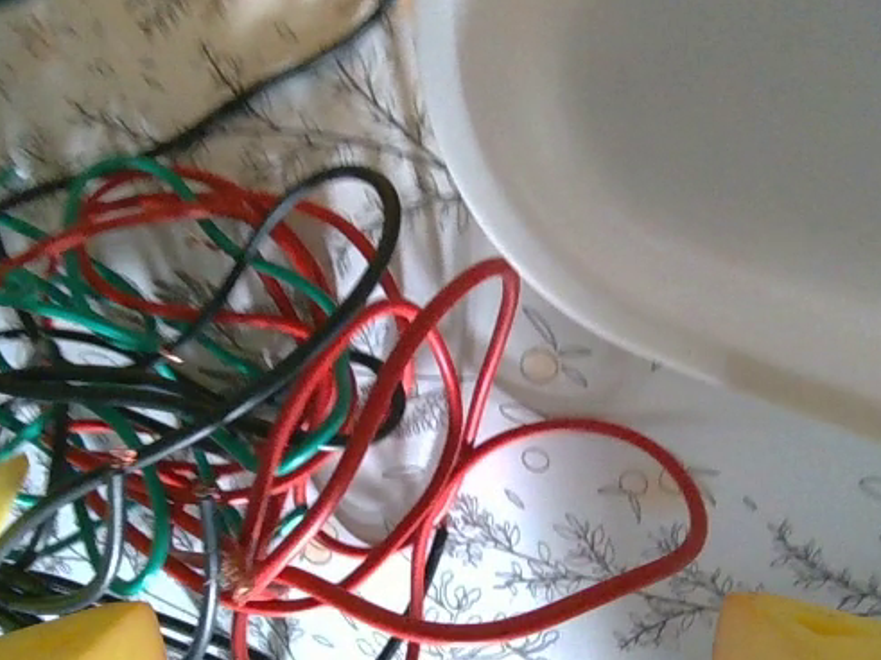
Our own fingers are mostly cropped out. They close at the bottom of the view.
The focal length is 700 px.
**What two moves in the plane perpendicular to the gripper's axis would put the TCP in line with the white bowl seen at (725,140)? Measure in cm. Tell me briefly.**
Move 6.0 centimetres right and 5.3 centimetres up.

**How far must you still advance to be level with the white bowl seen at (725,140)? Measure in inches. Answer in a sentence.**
The forward offset of the white bowl seen at (725,140) from the gripper's fingertips along the gripper's pointing direction is 3.2 inches.

